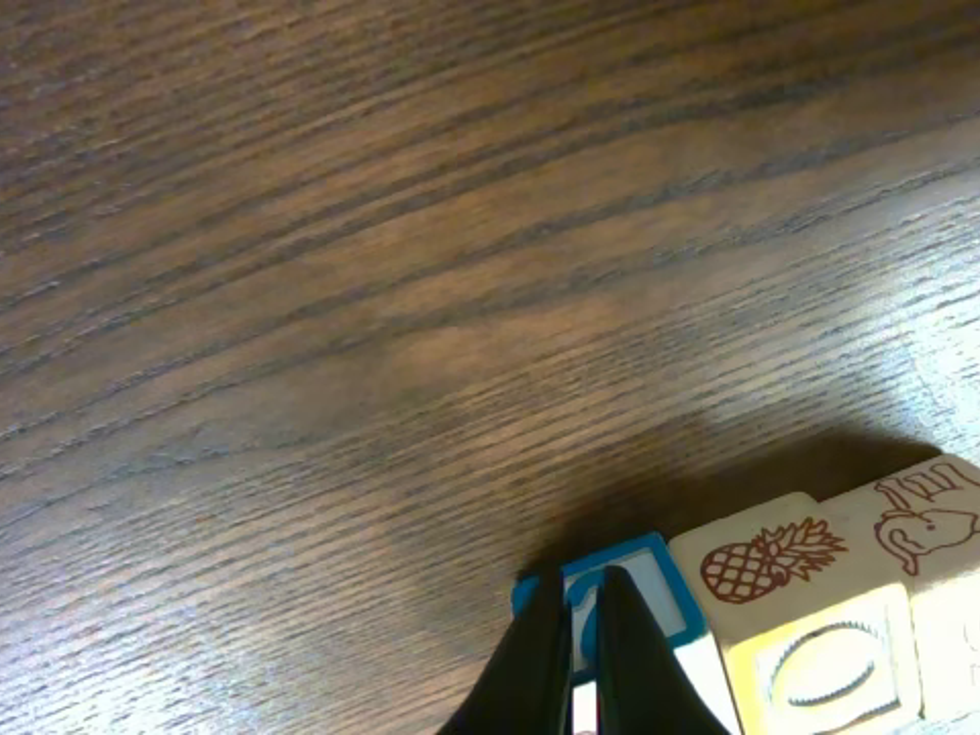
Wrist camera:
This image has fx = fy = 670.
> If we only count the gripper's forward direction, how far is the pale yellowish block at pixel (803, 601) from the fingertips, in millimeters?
7 mm.
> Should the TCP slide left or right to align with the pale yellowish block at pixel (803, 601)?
Right.
